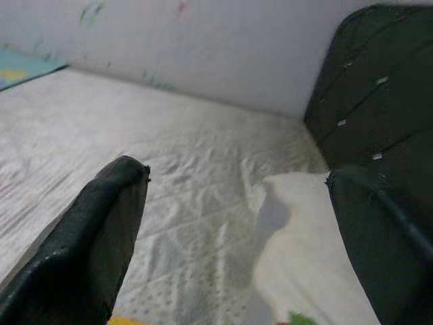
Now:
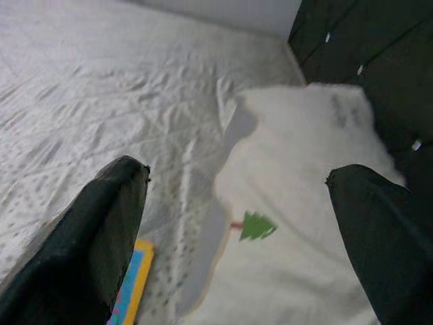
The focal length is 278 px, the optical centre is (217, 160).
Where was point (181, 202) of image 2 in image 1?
[218, 291]
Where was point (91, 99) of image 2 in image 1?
hidden
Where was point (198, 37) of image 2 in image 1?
[222, 120]
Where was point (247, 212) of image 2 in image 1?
[292, 312]
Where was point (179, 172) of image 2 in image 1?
[214, 257]
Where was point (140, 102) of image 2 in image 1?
[174, 185]
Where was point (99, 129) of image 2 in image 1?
hidden
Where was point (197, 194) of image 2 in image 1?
[233, 282]
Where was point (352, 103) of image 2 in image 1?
hidden
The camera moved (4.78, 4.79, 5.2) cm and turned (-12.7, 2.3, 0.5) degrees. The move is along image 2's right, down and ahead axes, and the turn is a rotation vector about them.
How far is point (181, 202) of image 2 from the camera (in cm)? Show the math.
Same point in image 1: (218, 291)
Lens distortion: small
Corrected for the turn = (218, 291) rotated by (12.7, -2.3, -0.5) degrees = (208, 222)
Parallax in x = 208 - 181 = 27 px
Pixels from centre = 208 - 217 = -9 px
Depth = (focal length × move right - pixels from centre × move ahead) / parallax = (278 × 4.78 - (-9) × 5.2) / 27 = (1328.84 - (-46.8)) / 27 = 1375.64 / 27 = 50.9 cm
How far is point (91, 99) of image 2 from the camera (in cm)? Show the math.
Same point in image 1: hidden, so can't triangulate
Depth ≈ 66.4 cm
